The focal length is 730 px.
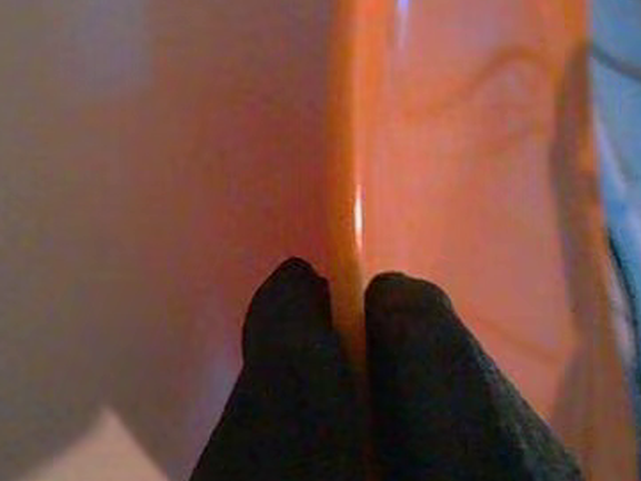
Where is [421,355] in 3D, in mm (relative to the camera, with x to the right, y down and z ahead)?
(10, 12, 76)

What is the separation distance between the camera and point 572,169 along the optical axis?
21.5 centimetres

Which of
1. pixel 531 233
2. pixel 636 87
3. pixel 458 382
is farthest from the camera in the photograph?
pixel 636 87

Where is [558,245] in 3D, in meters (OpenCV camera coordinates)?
(0.067, 0.002, 0.208)

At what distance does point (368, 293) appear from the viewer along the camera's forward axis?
0.086m

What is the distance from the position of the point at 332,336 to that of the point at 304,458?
1.7 cm

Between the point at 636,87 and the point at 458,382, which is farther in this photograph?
the point at 636,87

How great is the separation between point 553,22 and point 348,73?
137 mm

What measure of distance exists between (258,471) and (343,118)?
0.041 metres

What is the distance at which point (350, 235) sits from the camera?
3.32 inches

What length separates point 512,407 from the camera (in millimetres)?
71

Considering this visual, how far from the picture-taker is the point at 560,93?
20.7cm

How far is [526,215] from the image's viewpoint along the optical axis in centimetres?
19.2

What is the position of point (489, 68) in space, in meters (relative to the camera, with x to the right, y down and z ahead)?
(0.039, -0.040, 0.171)

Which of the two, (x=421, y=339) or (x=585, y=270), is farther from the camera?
(x=585, y=270)

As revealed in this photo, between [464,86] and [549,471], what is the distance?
110 mm

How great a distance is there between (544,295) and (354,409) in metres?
0.143

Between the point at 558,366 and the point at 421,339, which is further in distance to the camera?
the point at 558,366

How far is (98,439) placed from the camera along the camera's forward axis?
4.34 inches

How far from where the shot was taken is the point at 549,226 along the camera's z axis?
0.204m

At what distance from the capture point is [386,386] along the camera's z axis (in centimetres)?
7.6

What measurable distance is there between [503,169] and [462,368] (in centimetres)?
11.6

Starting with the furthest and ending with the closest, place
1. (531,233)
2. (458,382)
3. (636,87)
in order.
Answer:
(636,87) → (531,233) → (458,382)
